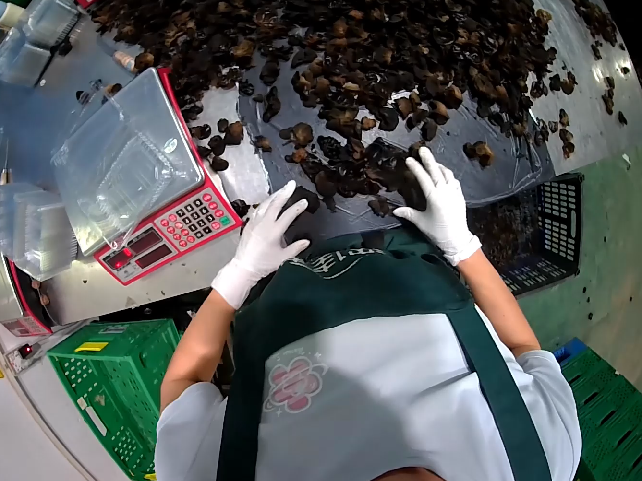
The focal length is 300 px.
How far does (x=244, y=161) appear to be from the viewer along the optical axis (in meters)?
0.488

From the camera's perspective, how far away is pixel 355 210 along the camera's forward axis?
0.504m

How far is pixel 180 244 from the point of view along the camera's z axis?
18.42 inches

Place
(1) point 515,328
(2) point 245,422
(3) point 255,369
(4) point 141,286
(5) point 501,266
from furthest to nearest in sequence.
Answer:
(5) point 501,266 → (4) point 141,286 → (1) point 515,328 → (3) point 255,369 → (2) point 245,422

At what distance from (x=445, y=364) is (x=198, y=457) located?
216 millimetres

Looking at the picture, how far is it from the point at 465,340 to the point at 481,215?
91.0 centimetres

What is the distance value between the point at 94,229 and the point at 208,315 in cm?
26.3

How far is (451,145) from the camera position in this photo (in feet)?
1.566

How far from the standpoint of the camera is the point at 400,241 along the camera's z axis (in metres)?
0.431

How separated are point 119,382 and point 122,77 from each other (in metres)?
0.946

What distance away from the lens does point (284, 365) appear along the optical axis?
22.7 centimetres

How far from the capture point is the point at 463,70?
17.17 inches

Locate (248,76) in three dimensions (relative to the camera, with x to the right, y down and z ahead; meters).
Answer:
(-0.122, -0.295, 0.457)

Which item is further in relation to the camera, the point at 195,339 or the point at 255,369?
the point at 195,339

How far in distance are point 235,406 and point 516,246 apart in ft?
3.763

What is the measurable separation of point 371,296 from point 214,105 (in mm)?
425

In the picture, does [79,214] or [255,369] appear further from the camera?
[79,214]

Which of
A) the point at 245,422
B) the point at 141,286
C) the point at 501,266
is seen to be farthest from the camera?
the point at 501,266

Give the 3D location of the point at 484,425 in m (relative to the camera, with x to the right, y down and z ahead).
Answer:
(0.126, 0.134, 0.161)

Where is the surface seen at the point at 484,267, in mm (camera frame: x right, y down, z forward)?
(240, 39, 384)

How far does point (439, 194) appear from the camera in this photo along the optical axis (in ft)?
1.291

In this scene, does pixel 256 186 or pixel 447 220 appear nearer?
pixel 447 220

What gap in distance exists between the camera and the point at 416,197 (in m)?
0.495
